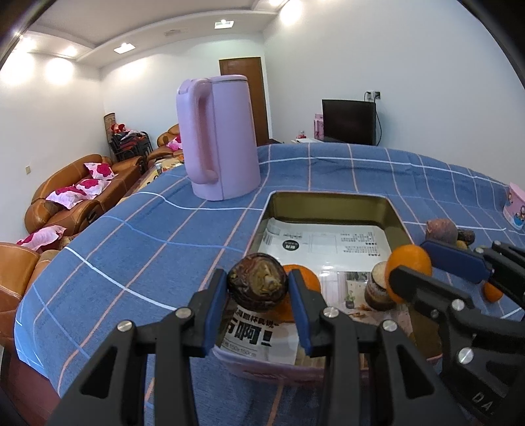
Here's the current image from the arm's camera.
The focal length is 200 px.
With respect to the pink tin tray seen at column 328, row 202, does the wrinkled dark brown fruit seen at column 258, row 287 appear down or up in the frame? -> down
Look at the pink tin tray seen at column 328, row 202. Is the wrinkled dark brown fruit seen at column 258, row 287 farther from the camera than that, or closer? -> closer
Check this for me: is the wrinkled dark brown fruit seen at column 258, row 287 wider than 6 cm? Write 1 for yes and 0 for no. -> 0
